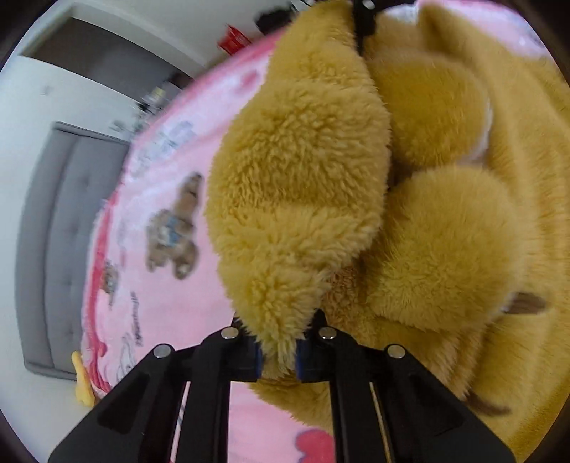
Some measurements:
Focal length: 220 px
Q1. The point at [256, 202] or the point at [201, 99]: which one is farther away from the camera?
A1. point at [201, 99]

Q2. What distance is the point at [195, 153] from the camera at, in mm? Roughly is fine. Leave out the unit.
A2. 327

Q3. If I'm looking through this camera, how far away is the point at [161, 121], in mm? Roughly is fine. Leave out the unit.
A3. 564

Q4. How far apart are the point at [201, 99] and the point at [161, 121] in real space, point to point, in mm? Roughly is fine. Leave out the unit.
A4. 283

Q5. Any idea how far the point at [289, 154] is from the point at [247, 337], in mm? Roughly is fine. Leave out the unit.
A5. 66

Q6. Estimate the distance from the camera to the point at [247, 337]. I need it in mm. Roughly is fine. Leave out the unit.
A6. 75

Q7. Tell me the distance between the camera and the point at [289, 154]. I need it in mm. Roughly is fine. Leave out the unit.
A7. 67

